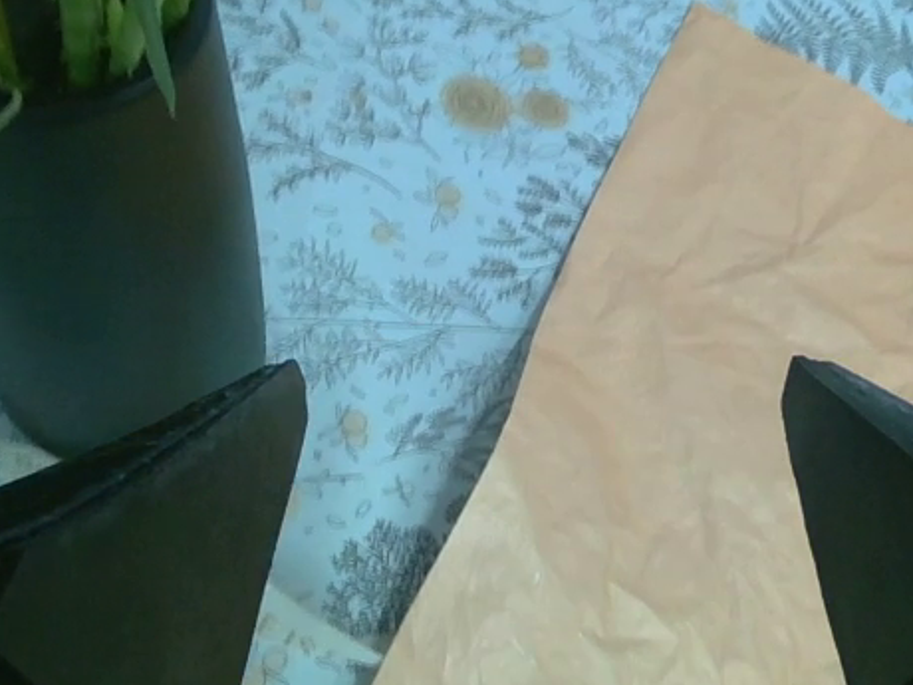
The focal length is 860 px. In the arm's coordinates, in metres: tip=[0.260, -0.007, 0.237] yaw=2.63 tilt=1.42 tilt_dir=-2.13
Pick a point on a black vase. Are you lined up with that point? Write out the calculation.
Black vase: pixel (86, 233)
Where the gripper would land if lowered vertically: (371, 599)
Gap right in the picture ≈ -0.094 m
Gap up in the picture ≈ 0.046 m
Picture right, in the arm's axes = (cos(yaw), sin(yaw)) = (cos(2.63), sin(2.63)) = (-0.872, 0.490)
Picture up, in the arm's axes = (-sin(yaw), cos(yaw)) = (-0.490, -0.872)
Move = gap right × picture right + gap up × picture up = -0.094 × (-0.872, 0.490) + 0.046 × (-0.490, -0.872) = (0.059, -0.086) m
New position = tip + move = (0.260, -0.007) + (0.059, -0.086) = (0.319, -0.093) m
Length of the move = √(0.059² + (-0.086)²) = 0.104 m
Lined up (within 0.02 m)? 0.104 ≥ 0.02, so no
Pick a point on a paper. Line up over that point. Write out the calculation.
Paper: pixel (812, 231)
Where the gripper would land if lowered vertically: (371, 599)
Gap right in the picture ≈ 0.235 m
Gap up in the picture ≈ 0.221 m
Picture right, in the arm's axes = (cos(yaw), sin(yaw)) = (cos(2.63), sin(2.63)) = (-0.872, 0.490)
Picture up, in the arm's axes = (-sin(yaw), cos(yaw)) = (-0.490, -0.872)
Move = gap right × picture right + gap up × picture up = 0.235 × (-0.872, 0.490) + 0.221 × (-0.490, -0.872) = (-0.313, -0.078) m
New position = tip + move = (0.260, -0.007) + (-0.313, -0.078) = (-0.053, -0.085) m
Length of the move = √((-0.313)² + (-0.078)²) = 0.323 m
Lined up before moving (within 0.02 m)? 0.323 ≥ 0.02, so no
